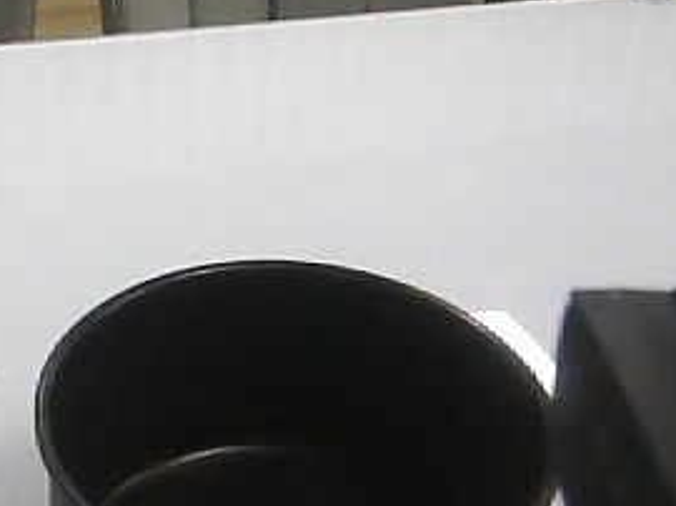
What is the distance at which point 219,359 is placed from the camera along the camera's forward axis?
0.486 meters

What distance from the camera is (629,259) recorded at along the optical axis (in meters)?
0.694

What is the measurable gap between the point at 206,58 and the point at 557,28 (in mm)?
304

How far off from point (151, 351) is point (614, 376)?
1.263 ft

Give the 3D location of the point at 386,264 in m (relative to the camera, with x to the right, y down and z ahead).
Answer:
(0.026, 0.006, 0.665)

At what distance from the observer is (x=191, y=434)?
0.500 m

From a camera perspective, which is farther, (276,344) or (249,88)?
(249,88)

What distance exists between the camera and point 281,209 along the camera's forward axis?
705 millimetres

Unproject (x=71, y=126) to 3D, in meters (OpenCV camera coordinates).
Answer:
(-0.170, -0.079, 0.771)

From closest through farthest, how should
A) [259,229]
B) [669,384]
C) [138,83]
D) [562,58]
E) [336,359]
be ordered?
[669,384] < [336,359] < [259,229] < [138,83] < [562,58]

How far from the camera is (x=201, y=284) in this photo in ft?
1.544

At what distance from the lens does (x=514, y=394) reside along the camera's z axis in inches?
17.09

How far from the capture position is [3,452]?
501 millimetres

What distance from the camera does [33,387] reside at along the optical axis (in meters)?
0.540

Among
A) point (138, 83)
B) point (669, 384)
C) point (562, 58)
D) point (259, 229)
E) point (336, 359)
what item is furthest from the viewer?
point (562, 58)

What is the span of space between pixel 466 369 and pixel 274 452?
99 millimetres

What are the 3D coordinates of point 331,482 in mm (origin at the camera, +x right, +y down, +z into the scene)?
(-3, 88, 501)

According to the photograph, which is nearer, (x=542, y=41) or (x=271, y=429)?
(x=271, y=429)

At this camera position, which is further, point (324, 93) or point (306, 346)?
point (324, 93)

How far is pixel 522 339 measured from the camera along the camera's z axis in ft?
2.019

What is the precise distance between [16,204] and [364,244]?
0.642 feet

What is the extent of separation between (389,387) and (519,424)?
0.214 feet

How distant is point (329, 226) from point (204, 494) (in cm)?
23.5
